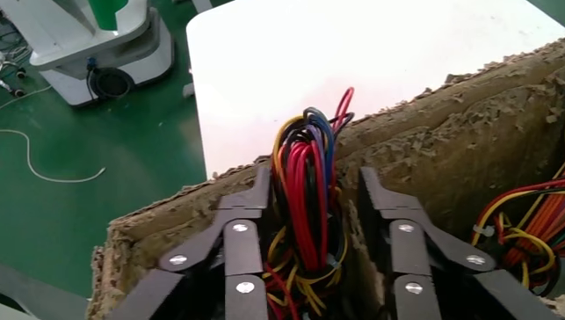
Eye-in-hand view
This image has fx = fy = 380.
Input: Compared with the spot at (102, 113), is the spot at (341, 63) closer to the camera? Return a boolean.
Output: true
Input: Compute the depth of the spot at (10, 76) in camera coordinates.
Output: around 2.70 meters
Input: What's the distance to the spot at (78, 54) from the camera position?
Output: around 1.82 meters
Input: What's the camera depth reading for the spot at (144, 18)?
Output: around 1.83 meters
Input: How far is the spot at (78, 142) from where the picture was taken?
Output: around 2.03 meters
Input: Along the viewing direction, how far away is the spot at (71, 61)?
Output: around 1.87 meters
